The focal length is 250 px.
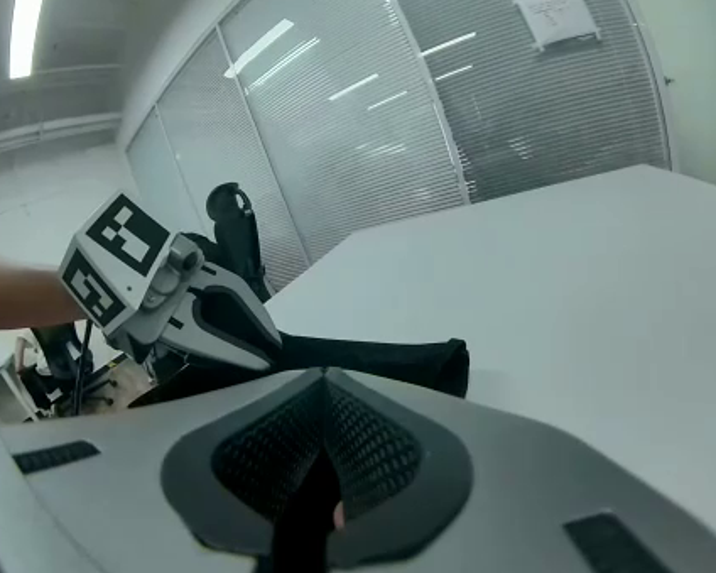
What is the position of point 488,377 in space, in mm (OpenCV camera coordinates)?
(112, 80, 209)

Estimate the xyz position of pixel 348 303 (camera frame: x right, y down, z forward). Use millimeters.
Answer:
(-15, 28, 427)

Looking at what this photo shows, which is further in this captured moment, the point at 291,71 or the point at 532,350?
the point at 291,71

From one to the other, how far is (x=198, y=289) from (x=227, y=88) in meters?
1.69

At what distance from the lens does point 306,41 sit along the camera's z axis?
92.2cm

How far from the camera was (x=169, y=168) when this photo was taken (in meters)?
1.67

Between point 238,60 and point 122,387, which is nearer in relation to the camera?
point 238,60

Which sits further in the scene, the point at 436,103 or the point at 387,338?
the point at 436,103

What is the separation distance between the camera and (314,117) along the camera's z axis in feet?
3.70

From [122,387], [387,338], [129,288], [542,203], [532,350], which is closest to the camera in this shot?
[129,288]

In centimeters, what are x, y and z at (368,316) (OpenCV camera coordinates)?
(1.6, 4.4, 37.0)

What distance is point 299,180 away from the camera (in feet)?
4.39

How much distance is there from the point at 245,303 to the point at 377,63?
1.23 meters

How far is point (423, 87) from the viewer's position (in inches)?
35.44

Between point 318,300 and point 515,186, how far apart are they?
101.2 centimetres

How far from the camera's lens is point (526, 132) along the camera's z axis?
84.9 centimetres

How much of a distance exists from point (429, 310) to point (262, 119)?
4.817ft

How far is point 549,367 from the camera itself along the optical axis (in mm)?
188

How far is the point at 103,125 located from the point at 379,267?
3.21m

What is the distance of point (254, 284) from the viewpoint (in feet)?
3.62

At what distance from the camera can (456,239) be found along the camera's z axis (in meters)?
0.51

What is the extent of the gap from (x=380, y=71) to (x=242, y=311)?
1.22 m

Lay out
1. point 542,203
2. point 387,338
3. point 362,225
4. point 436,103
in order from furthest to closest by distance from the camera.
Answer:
point 362,225 → point 436,103 → point 542,203 → point 387,338
